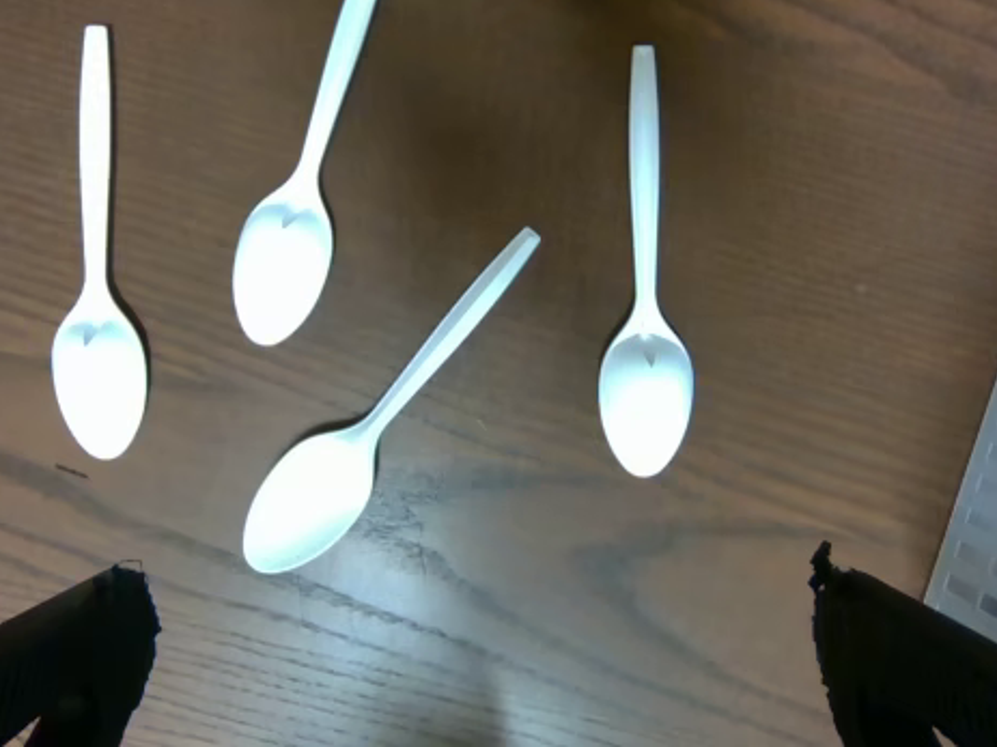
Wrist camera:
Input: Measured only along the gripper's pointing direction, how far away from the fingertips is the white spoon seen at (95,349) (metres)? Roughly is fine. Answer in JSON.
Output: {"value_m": 0.18}
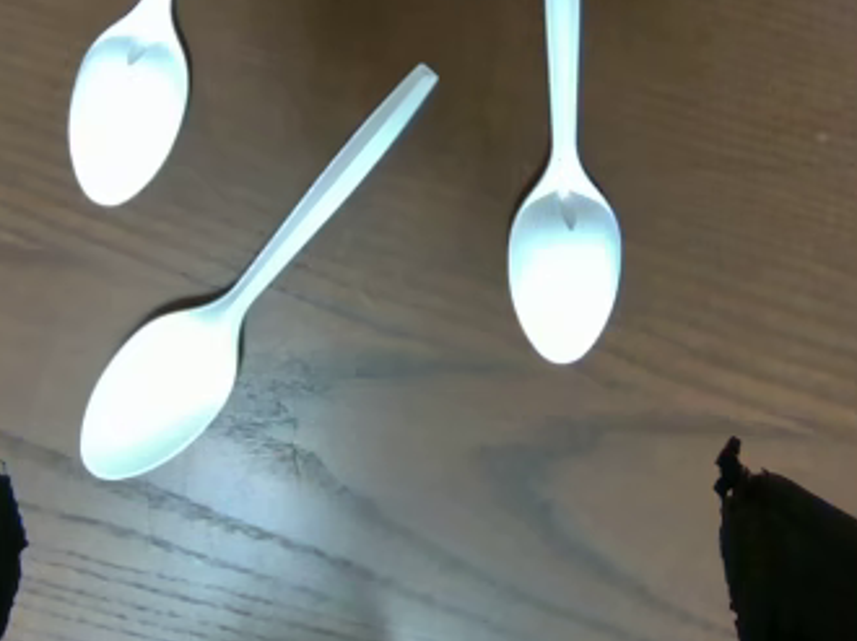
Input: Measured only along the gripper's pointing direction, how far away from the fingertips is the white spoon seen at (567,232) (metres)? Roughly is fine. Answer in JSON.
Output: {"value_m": 0.18}
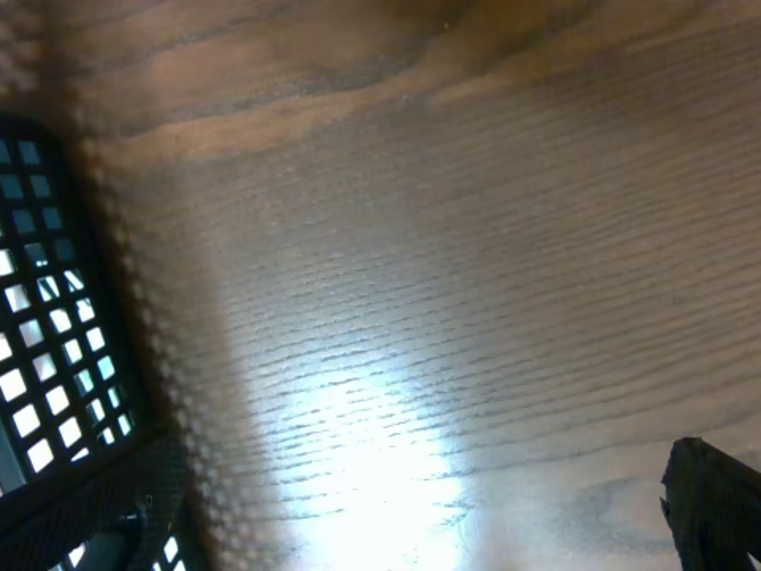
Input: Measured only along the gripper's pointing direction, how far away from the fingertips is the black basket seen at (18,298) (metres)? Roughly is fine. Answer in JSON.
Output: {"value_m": 0.08}
